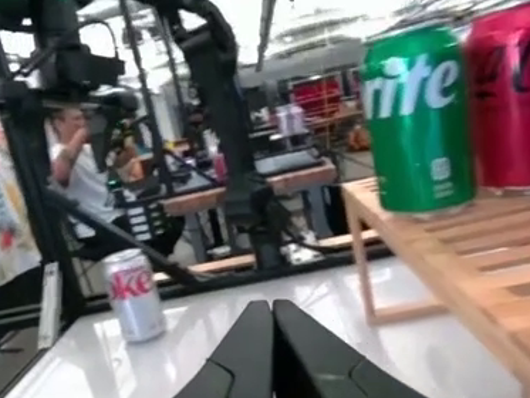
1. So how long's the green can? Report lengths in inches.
about 5 in
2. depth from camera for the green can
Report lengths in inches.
about 11 in
